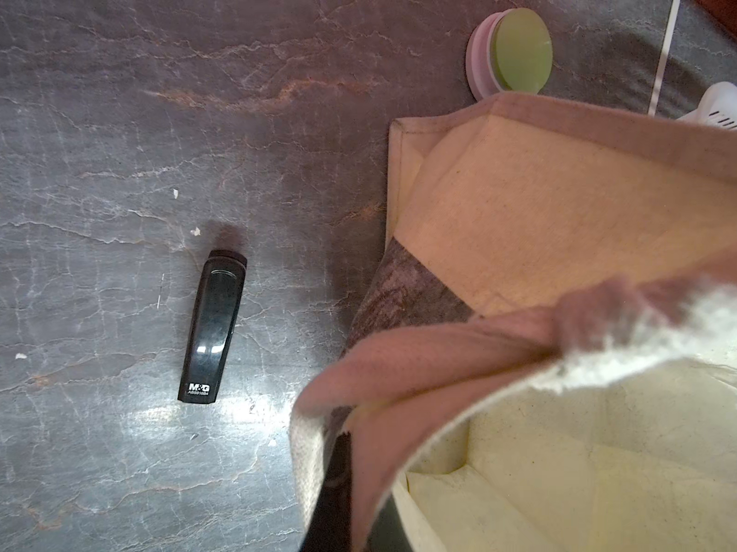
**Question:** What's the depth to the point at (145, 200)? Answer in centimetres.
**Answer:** 22

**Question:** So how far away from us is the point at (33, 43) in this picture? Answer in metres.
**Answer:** 0.19

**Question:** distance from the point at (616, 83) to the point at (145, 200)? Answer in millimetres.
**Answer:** 527

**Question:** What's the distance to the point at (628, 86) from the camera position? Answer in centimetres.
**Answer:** 41

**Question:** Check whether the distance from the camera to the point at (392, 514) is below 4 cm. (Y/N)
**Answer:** N.

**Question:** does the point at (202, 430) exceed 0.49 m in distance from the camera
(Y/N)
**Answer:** N.

